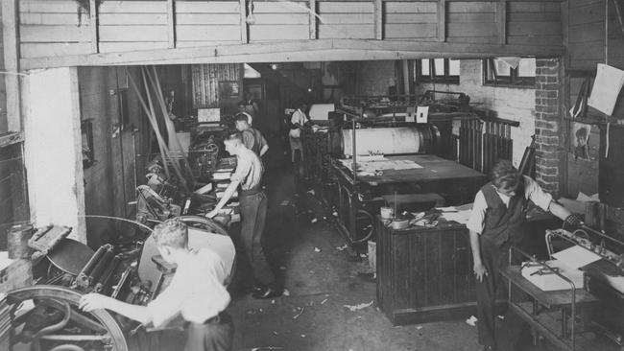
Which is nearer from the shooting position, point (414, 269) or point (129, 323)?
point (129, 323)

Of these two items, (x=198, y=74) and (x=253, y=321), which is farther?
(x=198, y=74)

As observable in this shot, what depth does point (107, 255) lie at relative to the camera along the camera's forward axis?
17.2ft

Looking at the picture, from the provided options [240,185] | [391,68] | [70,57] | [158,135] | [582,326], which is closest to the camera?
[582,326]

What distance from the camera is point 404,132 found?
35.4 ft

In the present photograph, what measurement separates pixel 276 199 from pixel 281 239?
3.35m

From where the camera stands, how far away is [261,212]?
7391 millimetres

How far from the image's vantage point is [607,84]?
6.05 meters

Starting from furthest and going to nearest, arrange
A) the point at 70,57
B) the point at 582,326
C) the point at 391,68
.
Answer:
the point at 391,68 → the point at 70,57 → the point at 582,326

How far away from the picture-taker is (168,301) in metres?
3.62

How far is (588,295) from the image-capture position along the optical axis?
4.11 meters

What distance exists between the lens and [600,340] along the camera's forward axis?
13.5 feet

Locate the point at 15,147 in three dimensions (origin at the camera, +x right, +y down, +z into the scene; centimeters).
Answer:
(-308, -29, 584)

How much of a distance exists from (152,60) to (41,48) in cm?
115

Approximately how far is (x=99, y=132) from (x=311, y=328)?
4.79 metres

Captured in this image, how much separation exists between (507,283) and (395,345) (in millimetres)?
1303

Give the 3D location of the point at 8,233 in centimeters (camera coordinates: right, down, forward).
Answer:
(-253, 48, 469)

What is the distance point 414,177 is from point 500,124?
2020mm

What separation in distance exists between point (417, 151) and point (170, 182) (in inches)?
183

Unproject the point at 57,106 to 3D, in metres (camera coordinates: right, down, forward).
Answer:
(-2.73, -0.74, 6.02)

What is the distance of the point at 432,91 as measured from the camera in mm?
11445

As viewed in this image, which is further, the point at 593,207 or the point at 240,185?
the point at 240,185

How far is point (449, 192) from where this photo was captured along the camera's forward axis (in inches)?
345
